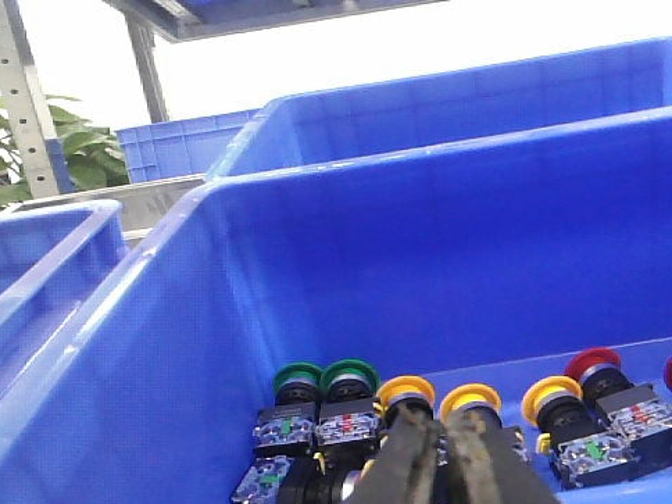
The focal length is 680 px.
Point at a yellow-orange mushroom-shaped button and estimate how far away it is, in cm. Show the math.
Location: (553, 385)
Edge pixels: (522, 411), (575, 380)
Span in pixels = sqrt((575 - 522)**2 + (411 - 380)**2) = 61 px
Physical span ~ 3.7 cm
Distance from the camera = focal length * physical span / span in pixels = 680 * 3.7 / 61 = 41.2 cm
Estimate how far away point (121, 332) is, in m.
0.275
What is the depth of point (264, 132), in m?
0.604
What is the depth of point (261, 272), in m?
0.440
